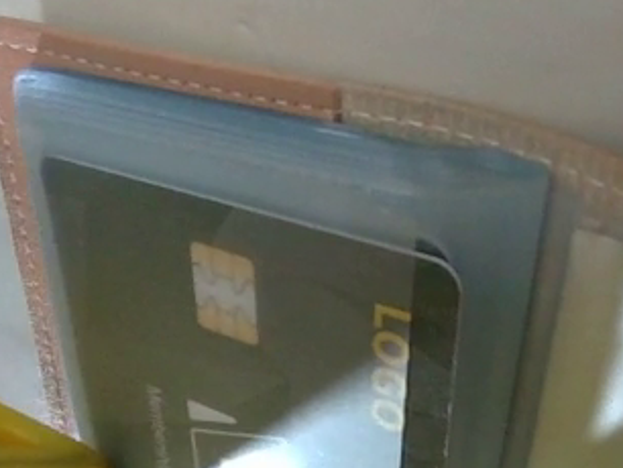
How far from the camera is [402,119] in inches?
3.29

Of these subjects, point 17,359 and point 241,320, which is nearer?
point 241,320

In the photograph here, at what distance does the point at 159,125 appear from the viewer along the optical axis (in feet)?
0.29

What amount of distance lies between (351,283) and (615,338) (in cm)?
2.6

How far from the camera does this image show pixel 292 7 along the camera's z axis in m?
0.09

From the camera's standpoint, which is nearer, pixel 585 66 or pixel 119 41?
pixel 585 66

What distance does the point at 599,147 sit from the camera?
73mm

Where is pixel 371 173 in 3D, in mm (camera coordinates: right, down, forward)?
(6, -6, 77)

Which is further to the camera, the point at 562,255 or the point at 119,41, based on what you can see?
the point at 119,41

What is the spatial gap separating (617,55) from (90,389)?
3.12 inches

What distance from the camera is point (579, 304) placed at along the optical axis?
7.5cm

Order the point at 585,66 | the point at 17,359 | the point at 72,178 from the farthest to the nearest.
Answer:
the point at 17,359
the point at 72,178
the point at 585,66

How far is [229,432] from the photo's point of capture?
9.8 cm

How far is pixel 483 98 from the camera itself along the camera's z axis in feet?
0.26

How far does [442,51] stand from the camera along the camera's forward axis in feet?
0.26

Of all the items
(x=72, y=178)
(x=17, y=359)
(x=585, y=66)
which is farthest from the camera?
(x=17, y=359)

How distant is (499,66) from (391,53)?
0.039ft

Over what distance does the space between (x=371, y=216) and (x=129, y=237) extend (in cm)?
3.2

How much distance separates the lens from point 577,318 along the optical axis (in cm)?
7.5

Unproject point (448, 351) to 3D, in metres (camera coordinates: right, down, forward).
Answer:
(0.014, 0.012, 0.078)

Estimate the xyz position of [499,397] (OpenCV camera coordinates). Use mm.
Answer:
(19, 17, 80)

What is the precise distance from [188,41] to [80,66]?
1.8 centimetres

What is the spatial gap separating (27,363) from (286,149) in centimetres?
9.5
